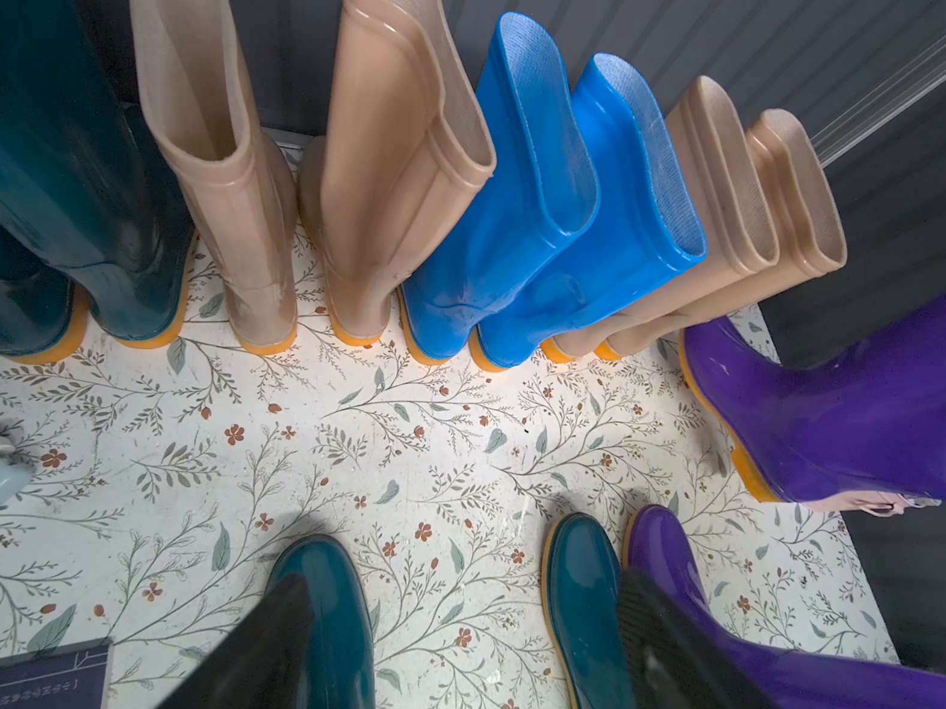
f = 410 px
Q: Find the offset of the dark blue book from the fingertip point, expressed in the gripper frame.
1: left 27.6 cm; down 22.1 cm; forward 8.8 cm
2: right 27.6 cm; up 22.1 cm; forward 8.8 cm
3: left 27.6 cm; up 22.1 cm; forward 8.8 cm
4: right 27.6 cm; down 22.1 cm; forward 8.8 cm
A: 1: left 27.6 cm; down 22.1 cm; forward 8.8 cm
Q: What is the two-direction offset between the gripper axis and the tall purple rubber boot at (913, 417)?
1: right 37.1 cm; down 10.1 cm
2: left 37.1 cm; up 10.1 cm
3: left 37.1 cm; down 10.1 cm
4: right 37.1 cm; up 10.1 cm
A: 1: right 37.1 cm; down 10.1 cm
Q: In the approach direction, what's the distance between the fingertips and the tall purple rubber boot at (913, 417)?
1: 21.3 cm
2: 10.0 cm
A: 1: 21.3 cm
